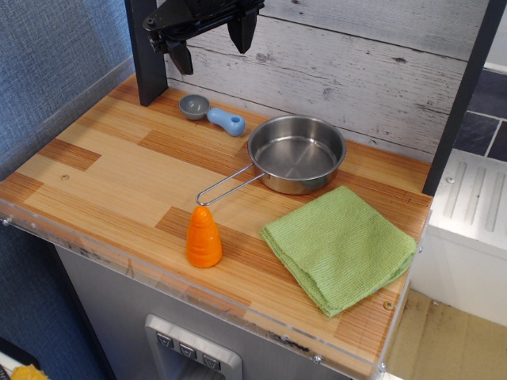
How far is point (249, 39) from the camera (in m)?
0.426
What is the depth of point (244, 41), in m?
0.425
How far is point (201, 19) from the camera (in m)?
0.375
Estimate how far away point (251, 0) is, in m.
0.394
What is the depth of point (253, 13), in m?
0.396
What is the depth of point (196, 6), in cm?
36.1
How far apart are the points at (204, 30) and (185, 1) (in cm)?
3.3
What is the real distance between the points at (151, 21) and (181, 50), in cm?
3.2
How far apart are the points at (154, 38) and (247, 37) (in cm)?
8.4
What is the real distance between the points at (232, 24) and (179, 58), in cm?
6.4
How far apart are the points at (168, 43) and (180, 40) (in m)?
0.011
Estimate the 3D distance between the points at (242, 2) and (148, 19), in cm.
7.8
